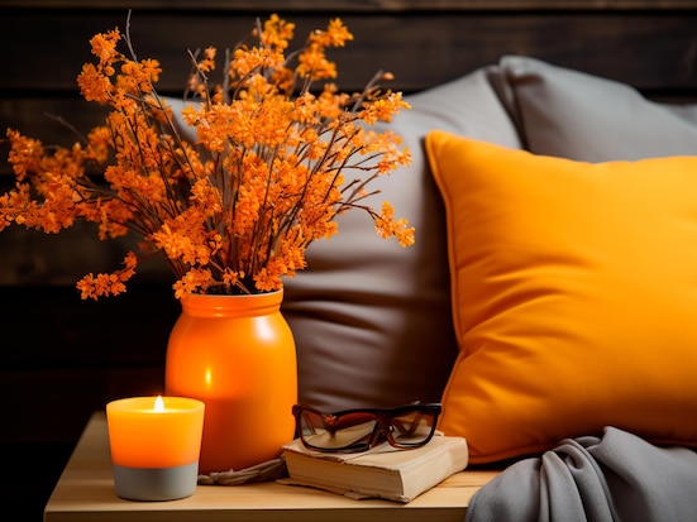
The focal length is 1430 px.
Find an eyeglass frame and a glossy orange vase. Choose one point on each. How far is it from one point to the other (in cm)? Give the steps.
Eyeglass frame: pixel (380, 424), depth ~ 139.8 cm
Glossy orange vase: pixel (235, 376), depth ~ 139.6 cm
Offset across the image ~ 14.9 cm
Depth offset = 139.8 - 139.6 = 0.2 cm
Straight-line distance = sqrt(offset across the image**2 + depth offset**2) = sqrt(14.9**2 + 0.2**2) = 14.9 cm
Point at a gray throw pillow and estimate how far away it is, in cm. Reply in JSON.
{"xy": [387, 282], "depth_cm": 158.8}
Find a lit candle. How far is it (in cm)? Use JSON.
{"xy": [154, 446], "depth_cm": 133.4}
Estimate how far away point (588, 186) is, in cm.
151.7
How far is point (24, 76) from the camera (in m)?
1.821
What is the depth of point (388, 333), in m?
1.576
